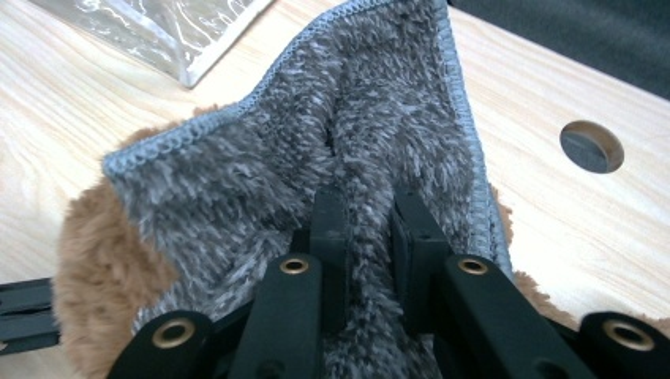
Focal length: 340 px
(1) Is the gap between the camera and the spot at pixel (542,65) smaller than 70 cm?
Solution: Yes.
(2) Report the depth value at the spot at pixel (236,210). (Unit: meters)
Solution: Approx. 0.107 m.
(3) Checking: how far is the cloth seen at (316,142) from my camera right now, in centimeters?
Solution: Approx. 11.9 cm.
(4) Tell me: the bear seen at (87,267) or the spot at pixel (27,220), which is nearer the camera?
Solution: The bear seen at (87,267).
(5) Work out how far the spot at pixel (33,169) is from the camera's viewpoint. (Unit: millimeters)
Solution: Approx. 251 mm.
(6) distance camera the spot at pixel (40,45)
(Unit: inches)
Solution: Approx. 11.9 in.
